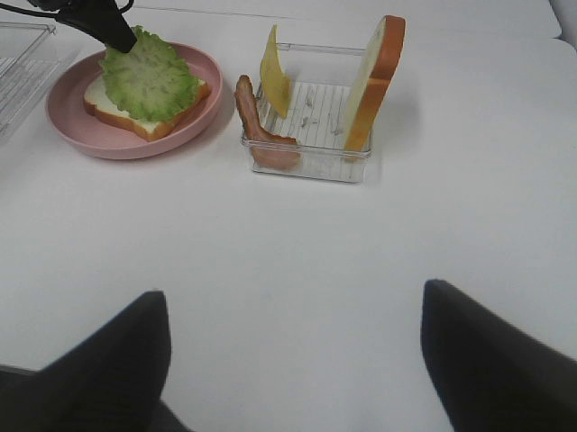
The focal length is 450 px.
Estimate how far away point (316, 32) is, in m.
0.670
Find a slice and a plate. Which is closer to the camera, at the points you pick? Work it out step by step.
Slice: at (383, 49), depth ≈ 41.2 cm
Plate: at (99, 139), depth ≈ 51.4 cm
Depths: 41.2 < 51.4
Closer to the camera: slice
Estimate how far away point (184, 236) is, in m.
0.435
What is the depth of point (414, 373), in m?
0.349
